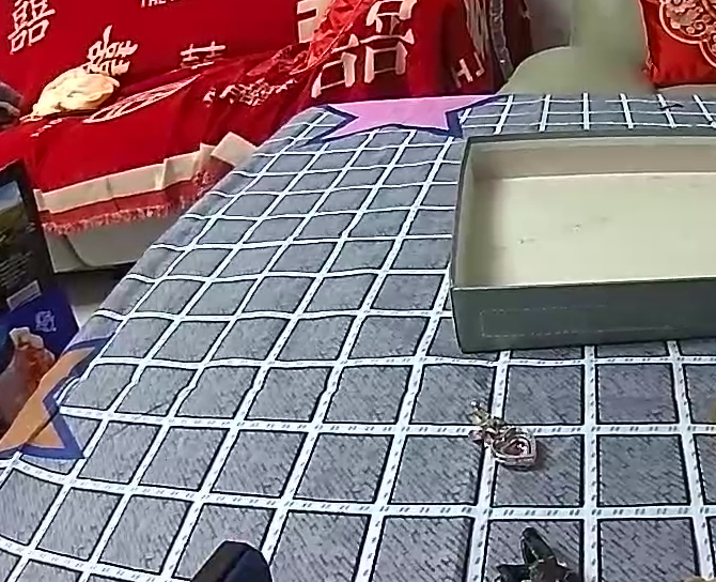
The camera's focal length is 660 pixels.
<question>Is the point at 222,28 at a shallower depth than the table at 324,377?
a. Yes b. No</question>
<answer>b</answer>
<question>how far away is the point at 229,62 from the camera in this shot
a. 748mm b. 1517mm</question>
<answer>b</answer>
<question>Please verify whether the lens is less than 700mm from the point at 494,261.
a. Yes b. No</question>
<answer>a</answer>
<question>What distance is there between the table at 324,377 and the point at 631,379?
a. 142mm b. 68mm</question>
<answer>a</answer>
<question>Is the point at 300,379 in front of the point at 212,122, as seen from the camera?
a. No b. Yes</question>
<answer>b</answer>
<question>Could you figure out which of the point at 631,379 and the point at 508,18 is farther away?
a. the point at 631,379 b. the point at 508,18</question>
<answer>b</answer>
